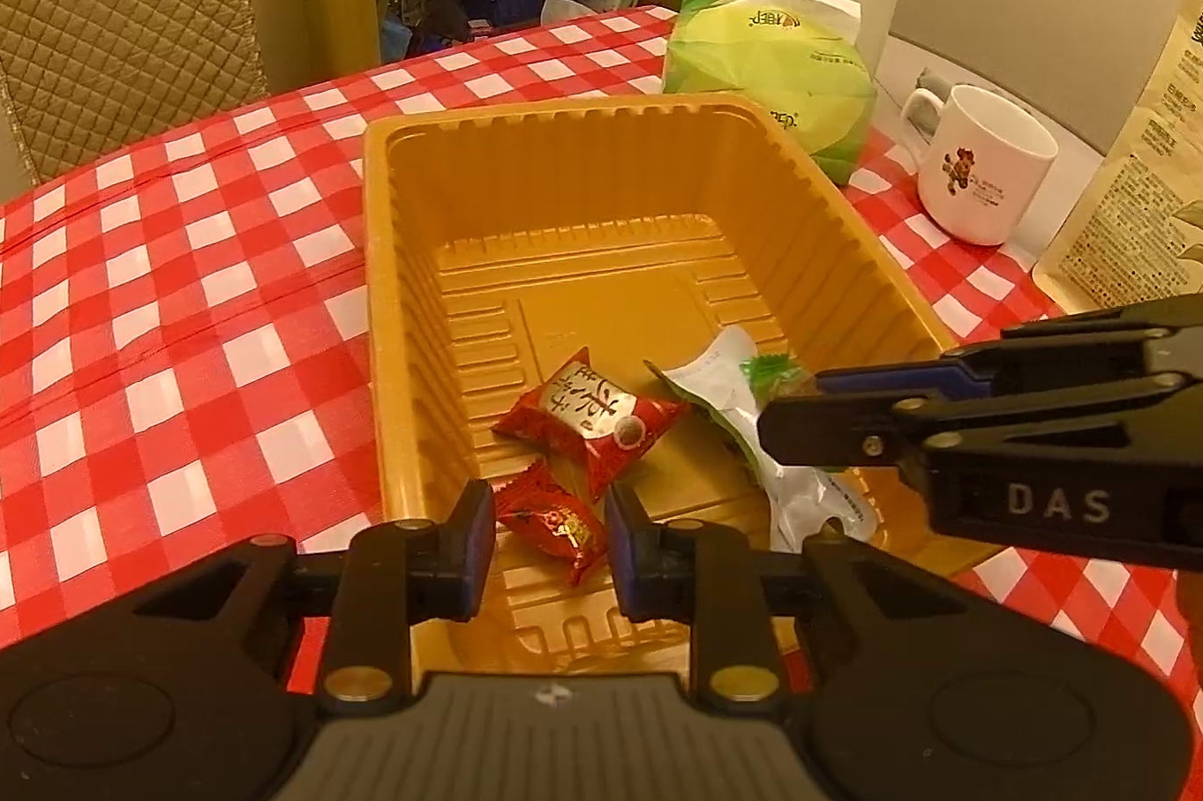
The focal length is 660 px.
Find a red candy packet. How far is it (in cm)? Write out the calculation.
Location: (596, 423)
Edges: (548, 379), (636, 459)
Size in the image = √((636 − 548)² + (459 − 379)²) = 119 px
Actual size ≈ 4.6 cm
Depth = focal length × actual size ÷ size in the image = 660 × 4.6 ÷ 119 = 25.5 cm
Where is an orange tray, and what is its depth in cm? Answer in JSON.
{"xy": [620, 228], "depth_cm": 35.9}
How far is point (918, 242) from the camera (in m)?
0.372
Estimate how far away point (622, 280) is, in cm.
33.2
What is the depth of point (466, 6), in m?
1.094
